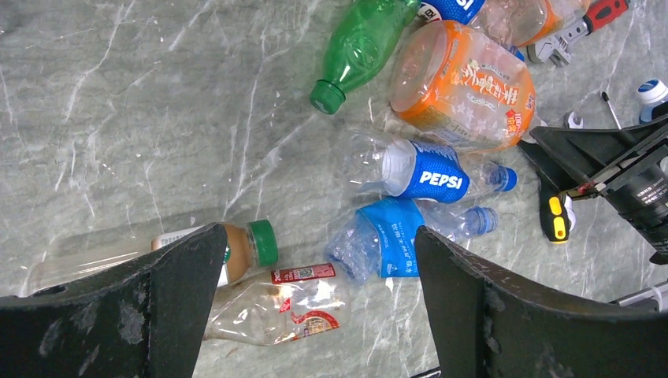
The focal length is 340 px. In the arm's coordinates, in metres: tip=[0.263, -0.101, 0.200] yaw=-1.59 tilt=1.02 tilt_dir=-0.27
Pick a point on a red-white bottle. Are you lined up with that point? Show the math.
Red-white bottle: pixel (292, 302)
Where the gripper would land, going straight down: (259, 224)
Error right in the image ~ 0.028 m
Error up in the image ~ -0.065 m
Image right, in the arm's axes = (cos(yaw), sin(yaw)) = (cos(-1.59), sin(-1.59)) = (-0.019, -1.000)
Image up, in the arm's axes = (-sin(yaw), cos(yaw)) = (1.000, -0.019)
Move = error right * image right + error up * image up = 0.028 * (-0.019, -1.000) + (-0.065) * (1.000, -0.019) = (-0.066, -0.027) m
Target = tip + move = (0.263, -0.101) + (-0.066, -0.027) = (0.197, -0.128) m
Distance to move = sqrt((-0.066)**2 + (-0.027)**2) = 0.071 m
Lined up (within 0.02 m)? 0.071 >= 0.02, so no
